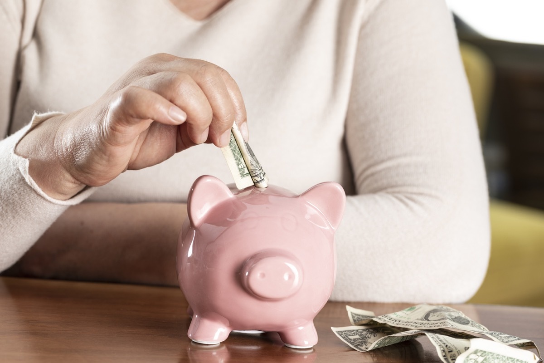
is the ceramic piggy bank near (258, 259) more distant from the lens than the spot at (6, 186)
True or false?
false

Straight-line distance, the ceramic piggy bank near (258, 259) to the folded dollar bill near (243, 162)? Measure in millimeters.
approx 89 mm

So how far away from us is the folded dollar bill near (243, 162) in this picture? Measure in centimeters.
57.6 cm from the camera.

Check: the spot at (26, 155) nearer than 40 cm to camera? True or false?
false

